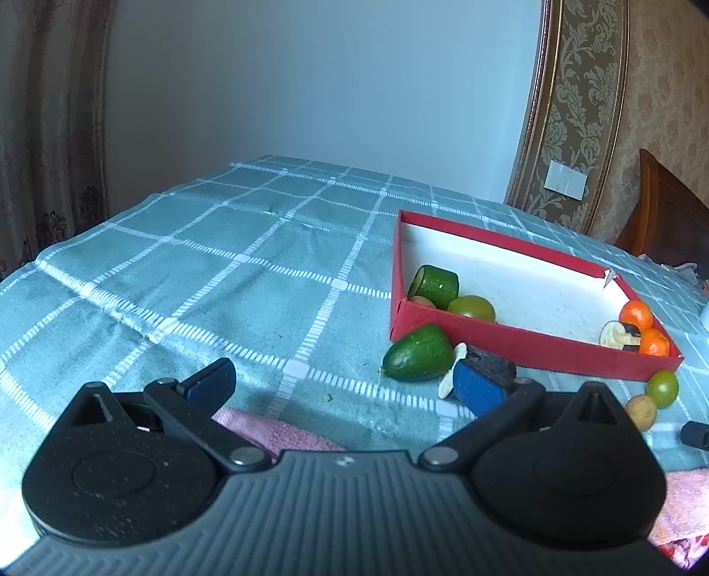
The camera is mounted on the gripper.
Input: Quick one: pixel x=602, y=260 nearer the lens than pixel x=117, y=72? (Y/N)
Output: Y
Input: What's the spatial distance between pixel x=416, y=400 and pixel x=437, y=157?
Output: 820 mm
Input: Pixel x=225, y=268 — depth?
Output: 265 mm
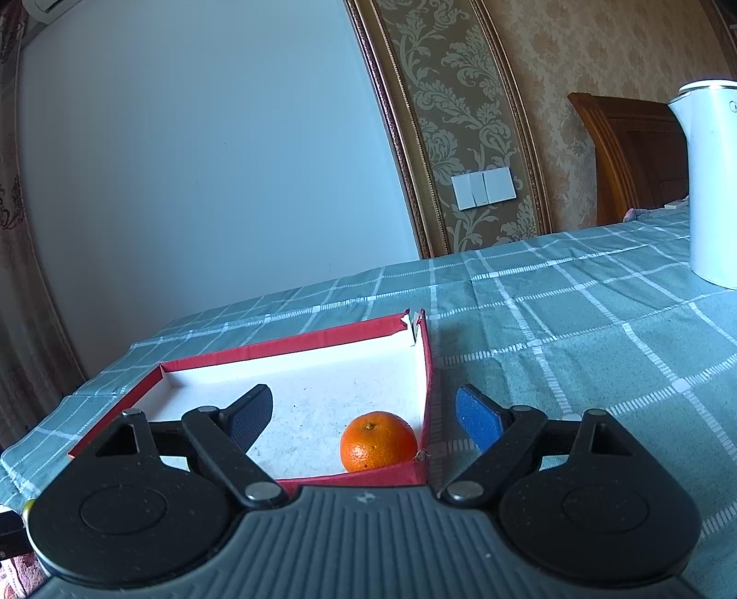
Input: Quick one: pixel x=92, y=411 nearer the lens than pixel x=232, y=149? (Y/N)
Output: Y
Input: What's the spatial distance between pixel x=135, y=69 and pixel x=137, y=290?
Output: 718 mm
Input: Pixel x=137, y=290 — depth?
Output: 891 mm
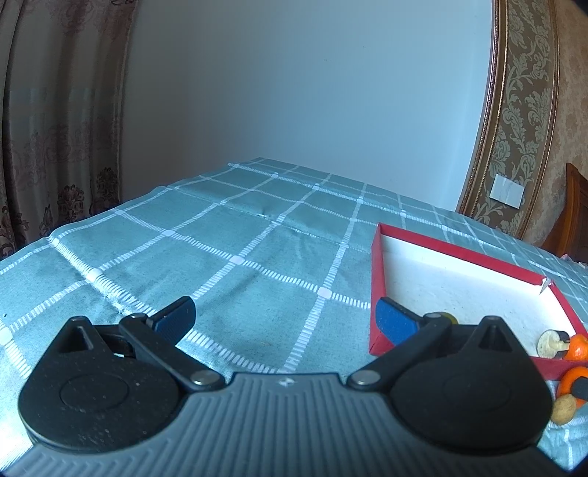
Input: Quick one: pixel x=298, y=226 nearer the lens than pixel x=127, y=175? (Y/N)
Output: Y
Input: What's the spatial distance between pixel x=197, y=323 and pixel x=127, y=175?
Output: 942 mm
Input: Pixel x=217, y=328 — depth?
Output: 181 mm
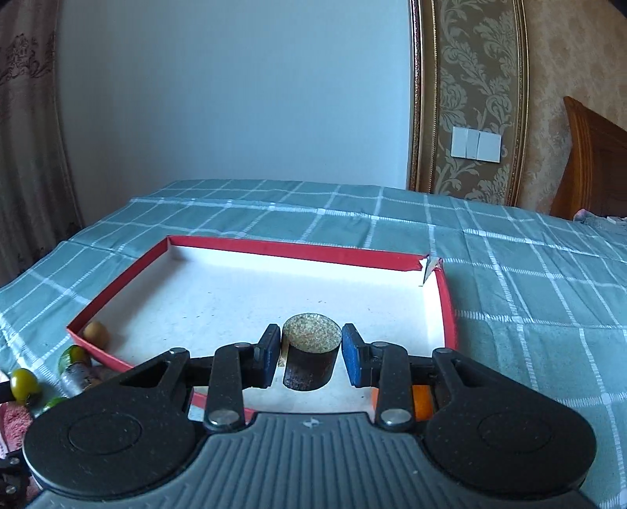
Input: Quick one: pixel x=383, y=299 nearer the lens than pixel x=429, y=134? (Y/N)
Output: Y
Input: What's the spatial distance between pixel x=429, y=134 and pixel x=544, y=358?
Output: 676 mm
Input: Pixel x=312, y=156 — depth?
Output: 819 mm
